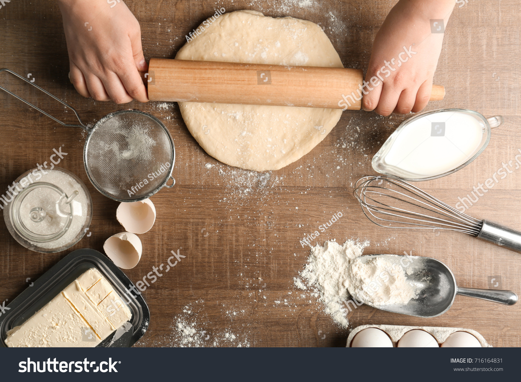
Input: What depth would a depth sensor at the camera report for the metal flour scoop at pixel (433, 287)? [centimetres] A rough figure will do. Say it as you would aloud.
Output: Forty-seven centimetres.
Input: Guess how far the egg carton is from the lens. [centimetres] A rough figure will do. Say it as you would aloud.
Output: Forty-seven centimetres.
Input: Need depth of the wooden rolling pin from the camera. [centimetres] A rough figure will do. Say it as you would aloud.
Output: Forty-two centimetres.
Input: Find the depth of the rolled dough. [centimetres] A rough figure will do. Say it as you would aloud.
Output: Forty-six centimetres.
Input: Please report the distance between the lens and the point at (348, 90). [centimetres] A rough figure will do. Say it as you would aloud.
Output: Forty-three centimetres.
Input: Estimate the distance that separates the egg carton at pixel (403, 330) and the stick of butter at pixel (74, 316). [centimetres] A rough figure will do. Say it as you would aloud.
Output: Thirty-six centimetres.
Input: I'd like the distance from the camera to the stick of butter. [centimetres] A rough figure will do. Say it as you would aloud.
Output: Forty-three centimetres.
